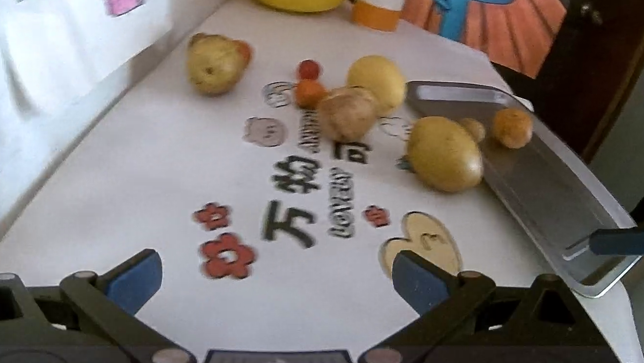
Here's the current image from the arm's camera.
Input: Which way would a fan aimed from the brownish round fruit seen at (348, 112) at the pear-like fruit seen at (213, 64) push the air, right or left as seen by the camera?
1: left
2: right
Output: 1
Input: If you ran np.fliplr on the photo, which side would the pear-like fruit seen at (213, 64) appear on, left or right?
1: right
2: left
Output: 1
